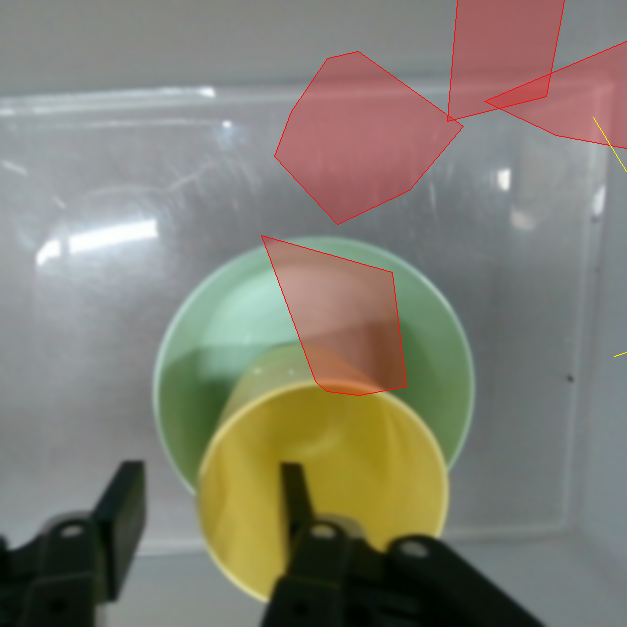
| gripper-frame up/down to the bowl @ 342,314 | up: 0.06 m |
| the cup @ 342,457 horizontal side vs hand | right |
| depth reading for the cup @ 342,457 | 0.22 m |
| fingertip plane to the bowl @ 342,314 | 0.07 m |
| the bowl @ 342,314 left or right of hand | right |
